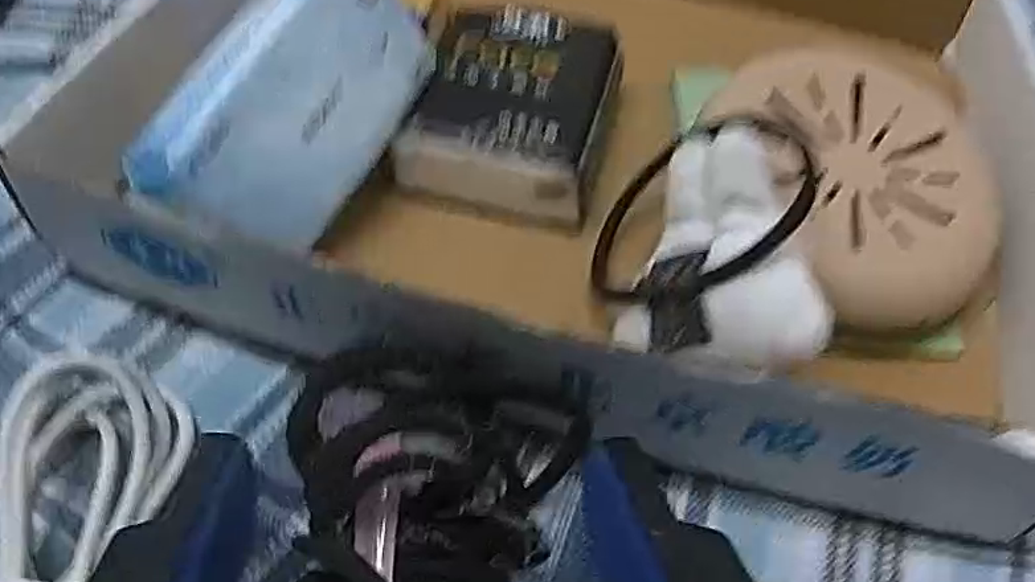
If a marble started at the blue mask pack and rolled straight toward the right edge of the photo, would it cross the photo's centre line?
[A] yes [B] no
A
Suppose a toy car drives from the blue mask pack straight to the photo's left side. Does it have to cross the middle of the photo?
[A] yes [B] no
B
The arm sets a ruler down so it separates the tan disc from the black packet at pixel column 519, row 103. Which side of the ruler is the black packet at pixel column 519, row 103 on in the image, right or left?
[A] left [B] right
A
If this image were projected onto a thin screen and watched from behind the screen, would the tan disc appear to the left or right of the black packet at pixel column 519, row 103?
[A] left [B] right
A
